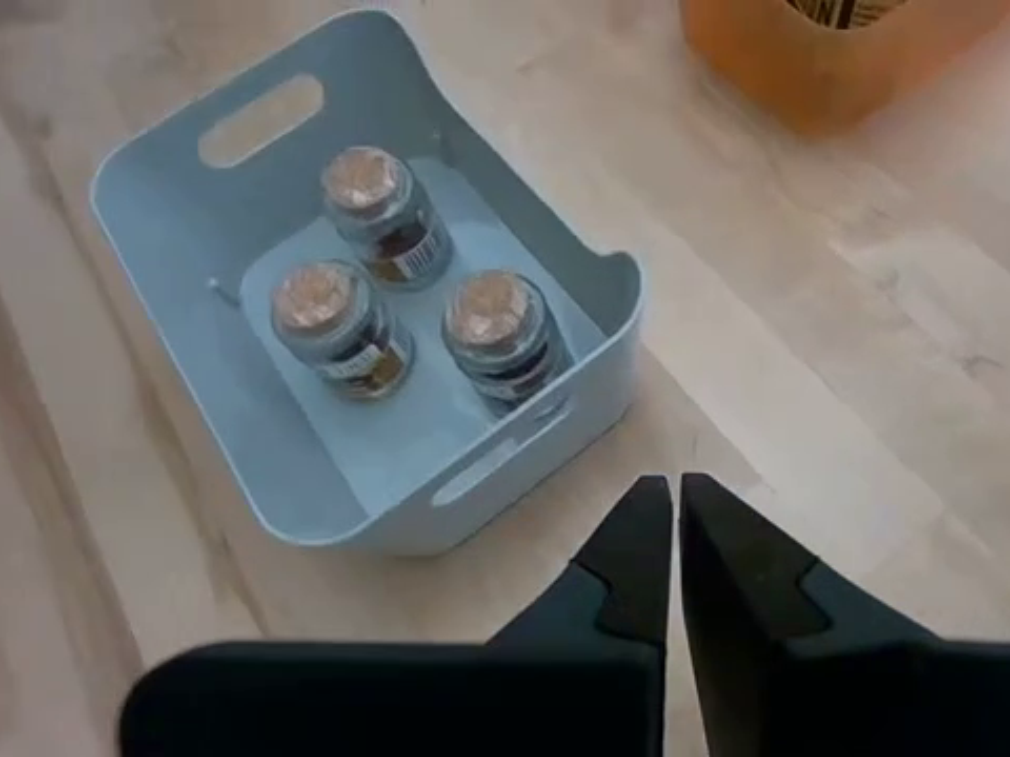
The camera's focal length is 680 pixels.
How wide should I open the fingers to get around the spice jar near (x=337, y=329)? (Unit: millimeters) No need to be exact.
35
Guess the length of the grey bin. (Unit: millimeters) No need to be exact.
204
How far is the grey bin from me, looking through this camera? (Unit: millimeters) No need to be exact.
280
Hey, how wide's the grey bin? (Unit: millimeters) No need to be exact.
142
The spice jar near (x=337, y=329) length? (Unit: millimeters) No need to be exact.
61
